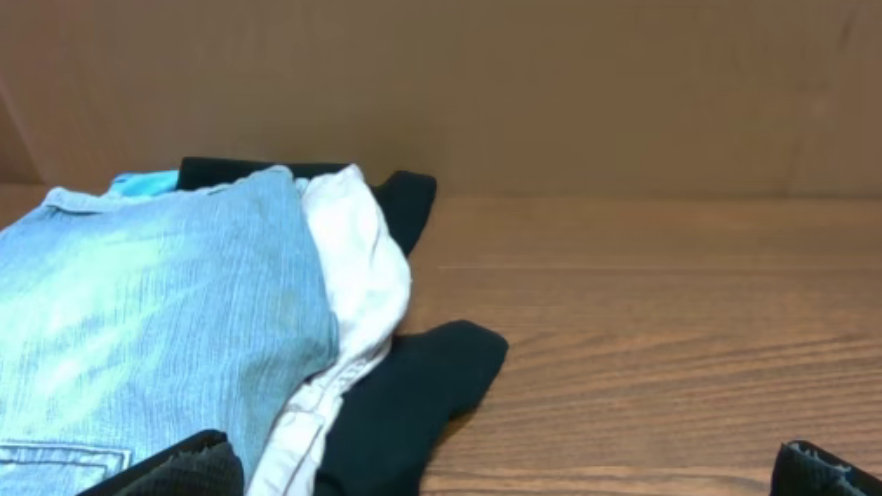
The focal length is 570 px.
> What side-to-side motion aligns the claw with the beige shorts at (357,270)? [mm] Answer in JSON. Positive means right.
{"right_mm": -98}
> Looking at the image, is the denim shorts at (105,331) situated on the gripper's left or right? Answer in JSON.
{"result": "left"}
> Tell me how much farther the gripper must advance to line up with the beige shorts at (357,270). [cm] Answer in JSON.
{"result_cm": 25.9}
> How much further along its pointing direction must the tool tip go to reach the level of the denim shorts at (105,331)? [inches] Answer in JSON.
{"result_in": 6.4}
